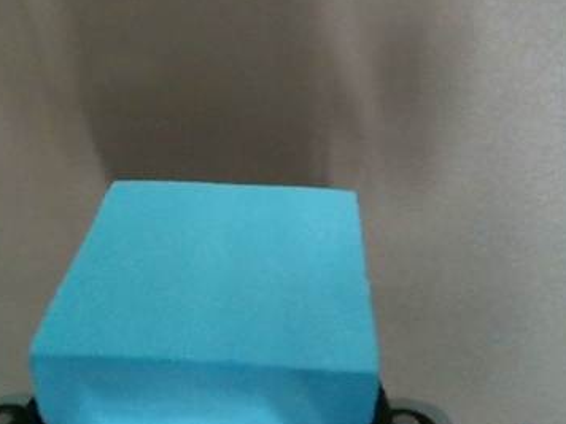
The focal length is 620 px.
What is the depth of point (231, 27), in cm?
17.1
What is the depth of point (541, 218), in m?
0.17
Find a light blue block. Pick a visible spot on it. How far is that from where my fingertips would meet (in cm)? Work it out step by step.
Where the fingertips would meet: pixel (223, 382), depth: about 16.4 cm
Light blue block: pixel (205, 348), depth: about 10.7 cm
Forward = object depth - fingertip depth = 10.7 - 16.4 = -5.7 cm
Right of the fingertips: about 0.0 cm
Down from the fingertips: about -2.8 cm
Straight-line distance = sqrt(forward^2 + right^2 + down^2) = sqrt((-5.7)^2 + 0.0^2 + (-2.8)^2) = 6.4 cm
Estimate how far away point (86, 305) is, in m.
0.11
